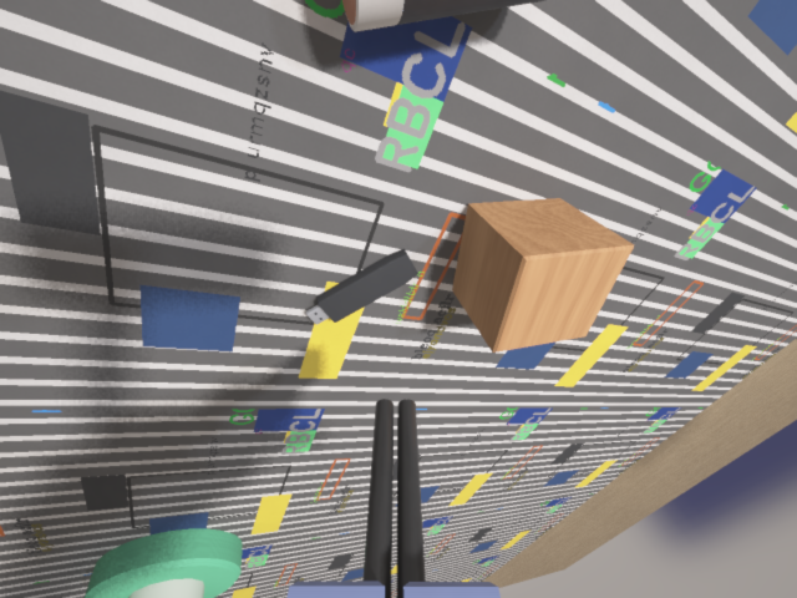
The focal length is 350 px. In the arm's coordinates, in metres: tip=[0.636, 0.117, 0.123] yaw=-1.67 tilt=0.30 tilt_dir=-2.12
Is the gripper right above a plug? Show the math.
Plug: at (364, 288)
Spot straight below the gripper: (359, 296)
Offset right in the picture ≈ 0.003 m
Offset up in the picture ≈ 0.004 m
Picture right, in the arm's axes = (cos(yaw), sin(yaw)) = (cos(-1.67), sin(-1.67)) = (-0.099, -0.995)
Picture up, in the arm's axes = (-sin(yaw), cos(yaw)) = (0.995, -0.099)
Move = offset right * picture right + offset up * picture up = 0.003 * (-0.099, -0.995) + 0.004 * (0.995, -0.099) = (0.004, -0.003) m
Goal = tip + move = (0.636, 0.117) + (0.004, -0.003) = (0.640, 0.114) m
Length of the move = sqrt(0.004^2 + (-0.003)^2) = 0.005 m
Lined up (within 0.02 m)? 0.005 < 0.02, so yes
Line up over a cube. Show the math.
Cube: at (534, 270)
Spot straight below the gripper: (359, 296)
Offset right in the picture ≈ 0.051 m
Offset up in the picture ≈ 0.027 m
Picture right, in the arm's axes = (cos(yaw), sin(yaw)) = (cos(-1.67), sin(-1.67)) = (-0.099, -0.995)
Picture up, in the arm's axes = (-sin(yaw), cos(yaw)) = (0.995, -0.099)
Move = offset right * picture right + offset up * picture up = 0.051 * (-0.099, -0.995) + 0.027 * (0.995, -0.099) = (0.022, -0.053) m
Goal = tip + move = (0.636, 0.117) + (0.022, -0.053) = (0.658, 0.064) m
Length of the move = sqrt(0.022^2 + (-0.053)^2) = 0.057 m
Lined up already (within 0.02 m)? 0.057 >= 0.02, so no
